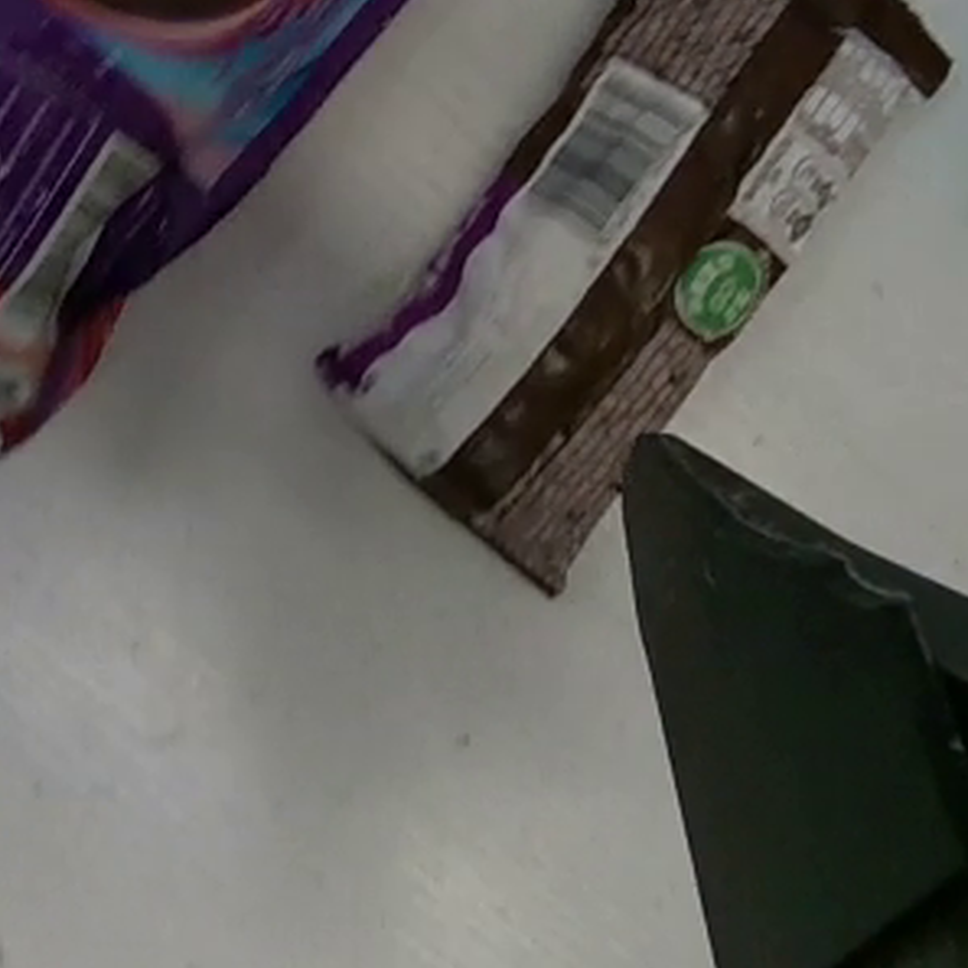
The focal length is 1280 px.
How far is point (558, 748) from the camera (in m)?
0.243
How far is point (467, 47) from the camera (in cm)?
23.8
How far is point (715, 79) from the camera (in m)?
0.217
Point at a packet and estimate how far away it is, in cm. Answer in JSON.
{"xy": [754, 60], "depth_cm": 21.8}
